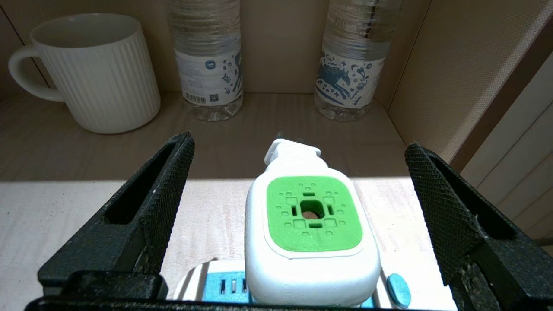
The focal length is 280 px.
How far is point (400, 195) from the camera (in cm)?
25.6
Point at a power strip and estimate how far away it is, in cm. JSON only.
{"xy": [225, 287], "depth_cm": 15.5}
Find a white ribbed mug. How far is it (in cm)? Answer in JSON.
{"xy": [96, 71], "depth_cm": 26.2}
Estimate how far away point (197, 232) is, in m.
0.228
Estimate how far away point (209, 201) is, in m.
0.250
